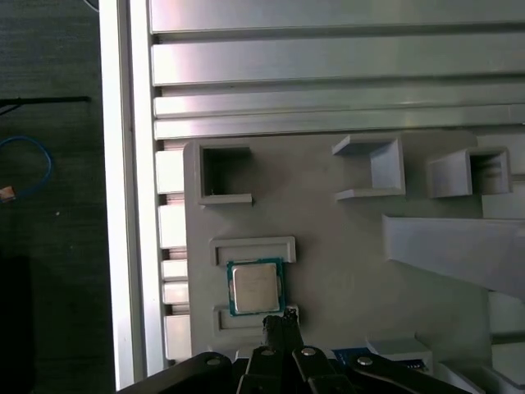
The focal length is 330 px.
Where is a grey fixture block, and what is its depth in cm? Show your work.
Position in the image: (469, 171)
Endpoints: (467, 149), (470, 195)
Span in pixels = sqrt((470 - 467)^2 + (195 - 149)^2) = 46 px
True span: about 2.9 cm
Distance from the camera = focal length * true span / span in pixels = 330 * 2.9 / 46 = 20.8 cm
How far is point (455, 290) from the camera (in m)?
0.238
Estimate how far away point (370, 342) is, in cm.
23.0
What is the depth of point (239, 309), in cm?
21.7
